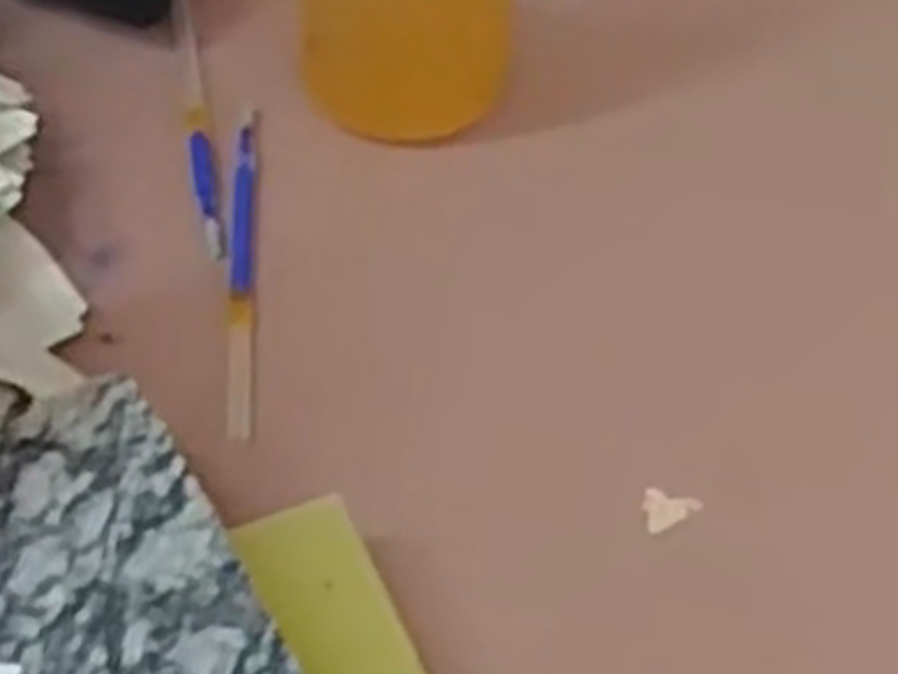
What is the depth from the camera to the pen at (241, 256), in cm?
49.4
